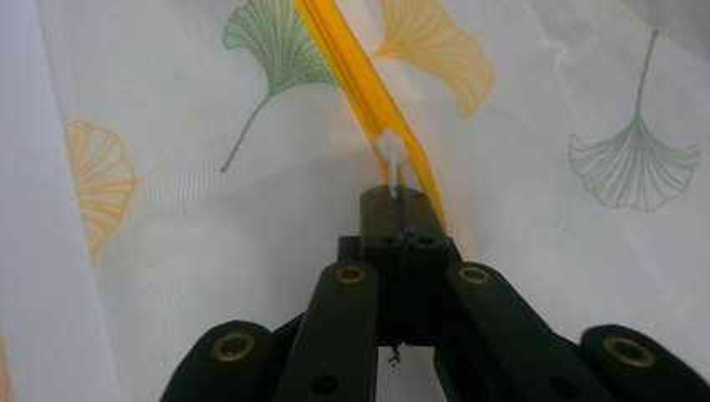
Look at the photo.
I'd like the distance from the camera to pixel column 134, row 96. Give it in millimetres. 136 millimetres.
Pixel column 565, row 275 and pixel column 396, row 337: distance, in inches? 3.5 inches.
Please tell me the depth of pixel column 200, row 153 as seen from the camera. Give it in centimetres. 13.2 centimetres.
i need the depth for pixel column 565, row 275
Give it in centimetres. 13.5 centimetres.
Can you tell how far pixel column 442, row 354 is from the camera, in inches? 3.0 inches.
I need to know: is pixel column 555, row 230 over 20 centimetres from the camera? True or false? False.
